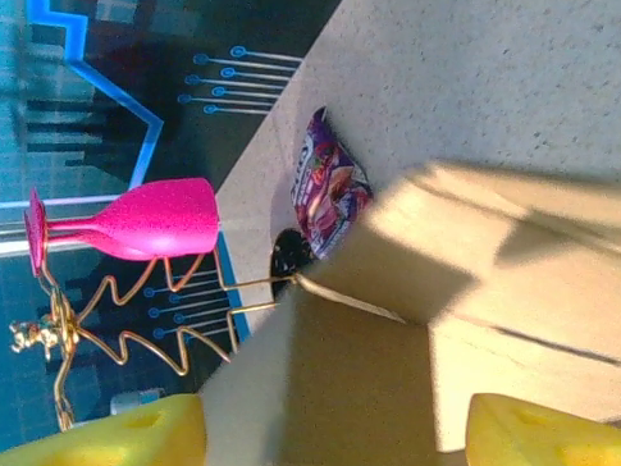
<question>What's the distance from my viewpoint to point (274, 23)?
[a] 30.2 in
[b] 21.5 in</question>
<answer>b</answer>
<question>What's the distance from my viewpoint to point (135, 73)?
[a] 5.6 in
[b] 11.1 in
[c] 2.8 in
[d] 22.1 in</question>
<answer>d</answer>
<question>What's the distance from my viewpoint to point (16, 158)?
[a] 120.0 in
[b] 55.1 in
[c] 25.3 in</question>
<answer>c</answer>
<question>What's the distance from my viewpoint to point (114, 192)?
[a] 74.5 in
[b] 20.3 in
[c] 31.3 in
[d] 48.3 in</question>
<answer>c</answer>
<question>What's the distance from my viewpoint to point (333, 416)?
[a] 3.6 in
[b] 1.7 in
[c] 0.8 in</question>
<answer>a</answer>
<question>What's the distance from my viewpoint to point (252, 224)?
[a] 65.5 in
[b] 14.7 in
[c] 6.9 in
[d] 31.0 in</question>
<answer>d</answer>
